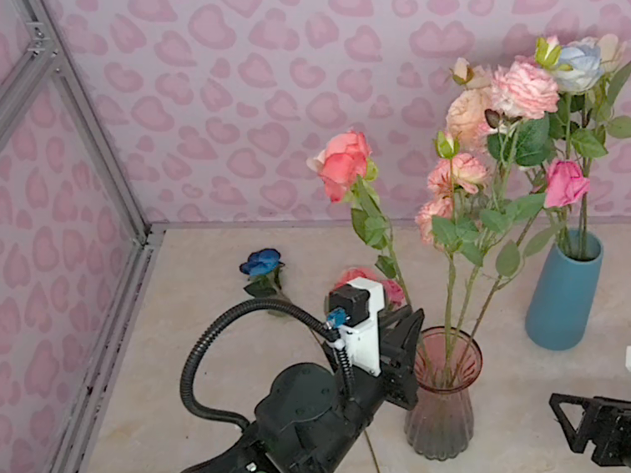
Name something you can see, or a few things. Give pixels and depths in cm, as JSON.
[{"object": "teal ceramic vase", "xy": [557, 319], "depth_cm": 103.9}]
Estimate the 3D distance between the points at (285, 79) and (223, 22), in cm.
12.8
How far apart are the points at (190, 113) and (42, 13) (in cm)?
24.9
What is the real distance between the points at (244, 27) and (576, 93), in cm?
52.4
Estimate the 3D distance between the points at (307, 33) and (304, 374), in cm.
64.1
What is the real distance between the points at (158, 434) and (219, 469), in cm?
46.2
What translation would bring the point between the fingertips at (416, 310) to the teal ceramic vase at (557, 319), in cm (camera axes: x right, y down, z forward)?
24.1, 3.4, 34.3
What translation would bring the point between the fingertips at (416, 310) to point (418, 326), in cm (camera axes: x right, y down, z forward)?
0.3, 1.7, -1.2
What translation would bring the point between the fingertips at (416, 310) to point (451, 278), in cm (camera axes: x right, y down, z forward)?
4.5, -3.6, 7.5
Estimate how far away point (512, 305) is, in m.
1.093
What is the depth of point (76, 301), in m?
1.068
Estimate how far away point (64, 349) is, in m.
1.027
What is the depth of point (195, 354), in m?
0.477
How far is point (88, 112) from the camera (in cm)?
104.6
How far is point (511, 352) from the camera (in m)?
1.052
